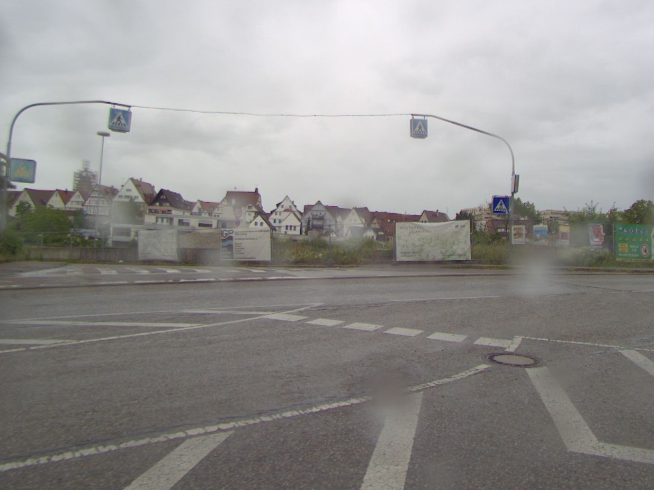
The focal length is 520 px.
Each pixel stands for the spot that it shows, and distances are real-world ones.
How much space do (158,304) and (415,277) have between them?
302 inches

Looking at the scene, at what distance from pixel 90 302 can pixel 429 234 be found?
17374mm

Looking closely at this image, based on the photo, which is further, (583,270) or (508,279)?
(508,279)

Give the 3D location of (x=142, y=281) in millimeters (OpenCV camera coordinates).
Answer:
(-4446, 839, 12646)

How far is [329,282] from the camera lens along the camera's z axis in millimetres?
12923

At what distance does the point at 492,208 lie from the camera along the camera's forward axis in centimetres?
2419

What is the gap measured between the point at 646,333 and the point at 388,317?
151 inches

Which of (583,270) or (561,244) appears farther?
(561,244)

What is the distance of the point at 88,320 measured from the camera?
784 centimetres

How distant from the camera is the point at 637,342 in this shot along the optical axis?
7.12m

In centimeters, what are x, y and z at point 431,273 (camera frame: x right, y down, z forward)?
(319, 84, 1581)

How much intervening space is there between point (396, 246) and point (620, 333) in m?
17.1

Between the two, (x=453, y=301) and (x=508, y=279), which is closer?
(x=453, y=301)

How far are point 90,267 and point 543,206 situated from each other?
1878 centimetres

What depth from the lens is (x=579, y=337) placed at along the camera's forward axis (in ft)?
24.1

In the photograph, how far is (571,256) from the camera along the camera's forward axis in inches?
920

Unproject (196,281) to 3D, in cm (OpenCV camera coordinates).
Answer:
(-321, 86, 1286)

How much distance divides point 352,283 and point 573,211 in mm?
18938

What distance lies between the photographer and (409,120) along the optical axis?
22624 mm

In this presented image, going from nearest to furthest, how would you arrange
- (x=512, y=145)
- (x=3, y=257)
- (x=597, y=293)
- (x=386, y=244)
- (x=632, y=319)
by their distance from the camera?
(x=632, y=319)
(x=597, y=293)
(x=3, y=257)
(x=512, y=145)
(x=386, y=244)

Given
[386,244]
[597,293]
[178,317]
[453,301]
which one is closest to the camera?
[178,317]

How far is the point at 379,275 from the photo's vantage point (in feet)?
48.8

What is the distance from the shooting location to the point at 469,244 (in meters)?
24.7
